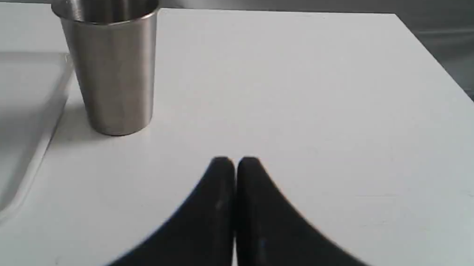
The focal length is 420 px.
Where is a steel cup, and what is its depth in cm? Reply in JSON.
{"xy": [111, 58], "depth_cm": 33.5}
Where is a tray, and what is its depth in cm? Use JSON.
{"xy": [2, 137], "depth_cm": 37.3}
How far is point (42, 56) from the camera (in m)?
0.494
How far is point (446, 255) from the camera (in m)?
0.311
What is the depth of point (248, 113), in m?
0.439
